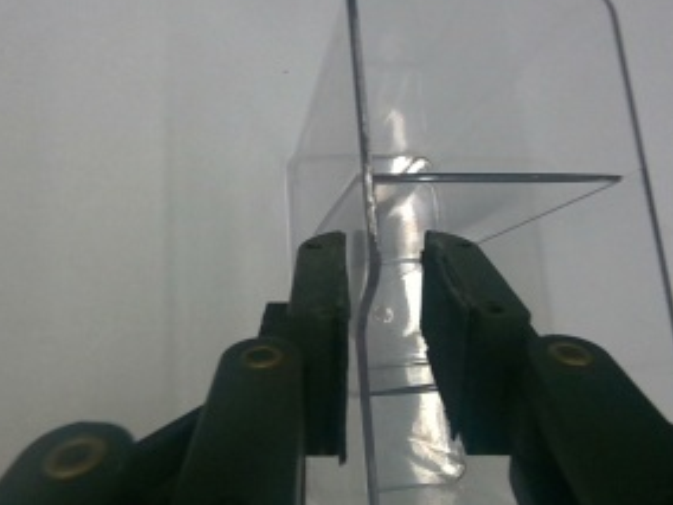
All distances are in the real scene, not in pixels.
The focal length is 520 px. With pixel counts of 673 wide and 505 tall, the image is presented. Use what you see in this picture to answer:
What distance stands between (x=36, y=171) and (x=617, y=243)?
0.585ft

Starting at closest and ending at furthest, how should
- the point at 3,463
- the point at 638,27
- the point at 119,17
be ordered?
the point at 3,463 < the point at 119,17 < the point at 638,27

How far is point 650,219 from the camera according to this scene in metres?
0.105

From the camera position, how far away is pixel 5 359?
0.163 m

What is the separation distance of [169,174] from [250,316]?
0.194 feet

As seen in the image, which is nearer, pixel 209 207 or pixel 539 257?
pixel 209 207

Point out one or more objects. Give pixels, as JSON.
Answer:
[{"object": "clear plastic box", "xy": [501, 188]}]

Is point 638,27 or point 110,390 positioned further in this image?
point 638,27

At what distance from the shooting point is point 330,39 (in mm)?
209

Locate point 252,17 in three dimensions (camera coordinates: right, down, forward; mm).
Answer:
(-34, -94, 205)

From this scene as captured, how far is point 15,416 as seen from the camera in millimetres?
161

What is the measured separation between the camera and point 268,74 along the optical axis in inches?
7.90

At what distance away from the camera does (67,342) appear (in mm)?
168

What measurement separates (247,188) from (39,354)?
88 mm

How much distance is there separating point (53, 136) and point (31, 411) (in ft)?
0.304

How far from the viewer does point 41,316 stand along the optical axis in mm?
168

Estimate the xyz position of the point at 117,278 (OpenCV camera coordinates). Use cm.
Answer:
(-7.5, 0.9, 17.5)

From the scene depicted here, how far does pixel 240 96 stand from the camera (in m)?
0.196
